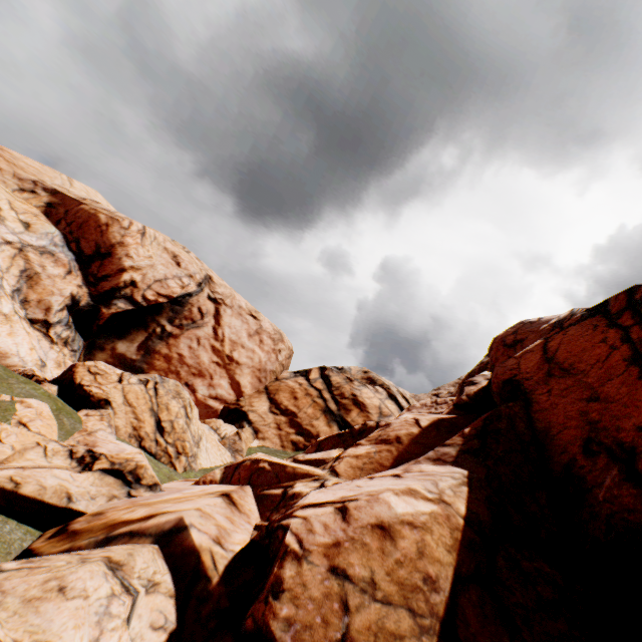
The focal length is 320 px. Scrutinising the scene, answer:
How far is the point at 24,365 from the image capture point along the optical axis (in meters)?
19.9

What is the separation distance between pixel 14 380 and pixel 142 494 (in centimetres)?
933

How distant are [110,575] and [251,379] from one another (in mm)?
30378

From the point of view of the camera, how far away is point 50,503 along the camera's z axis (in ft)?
31.0

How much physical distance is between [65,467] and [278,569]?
9791mm

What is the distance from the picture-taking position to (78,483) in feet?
34.8

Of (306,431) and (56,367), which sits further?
(306,431)

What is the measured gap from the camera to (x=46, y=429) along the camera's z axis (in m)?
13.1

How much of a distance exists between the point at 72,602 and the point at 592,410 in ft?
46.6

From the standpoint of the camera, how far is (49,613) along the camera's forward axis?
482cm

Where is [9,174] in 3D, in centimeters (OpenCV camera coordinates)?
(-2741, -1293, 2825)

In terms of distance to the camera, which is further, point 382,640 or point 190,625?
point 190,625

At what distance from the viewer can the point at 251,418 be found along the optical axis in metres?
32.4

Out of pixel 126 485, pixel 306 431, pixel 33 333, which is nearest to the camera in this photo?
pixel 126 485

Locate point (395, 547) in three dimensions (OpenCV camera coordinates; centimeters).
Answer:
(153, 463, 657)

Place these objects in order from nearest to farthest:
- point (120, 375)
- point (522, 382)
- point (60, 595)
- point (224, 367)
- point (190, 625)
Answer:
point (60, 595)
point (190, 625)
point (522, 382)
point (120, 375)
point (224, 367)

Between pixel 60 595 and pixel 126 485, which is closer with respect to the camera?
pixel 60 595

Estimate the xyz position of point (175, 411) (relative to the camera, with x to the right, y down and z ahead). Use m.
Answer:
(-9.27, 5.77, 20.39)

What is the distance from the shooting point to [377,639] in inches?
208

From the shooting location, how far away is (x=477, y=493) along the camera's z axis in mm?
8977

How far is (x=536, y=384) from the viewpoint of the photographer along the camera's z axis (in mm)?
12734

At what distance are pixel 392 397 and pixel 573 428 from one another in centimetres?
2955

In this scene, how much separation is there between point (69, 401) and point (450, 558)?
19.8m
